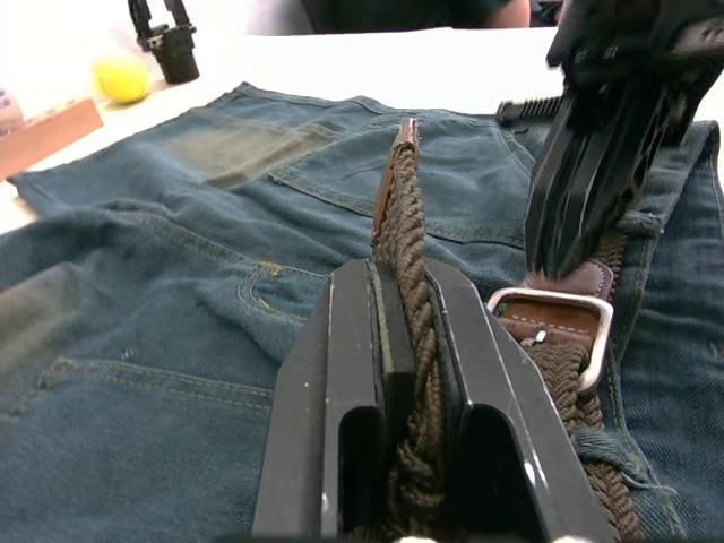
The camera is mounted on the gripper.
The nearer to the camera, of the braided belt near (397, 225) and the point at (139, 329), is the braided belt near (397, 225).
